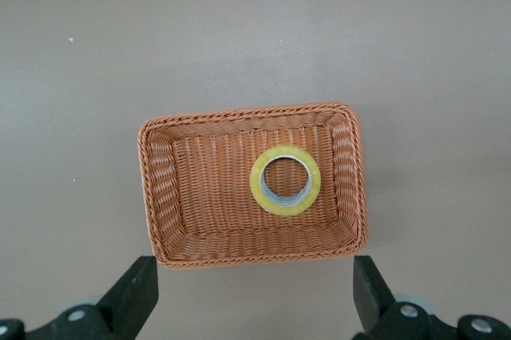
**Question:** remaining TCP advance to the tape?
**Answer:** Around 35.2 centimetres

**Question:** remaining TCP advance to the brown basket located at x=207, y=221?
**Answer:** Around 40.7 centimetres

**Question:** From the jaws, how far left or right is the brown basket?
**Answer:** Left 11.3 centimetres

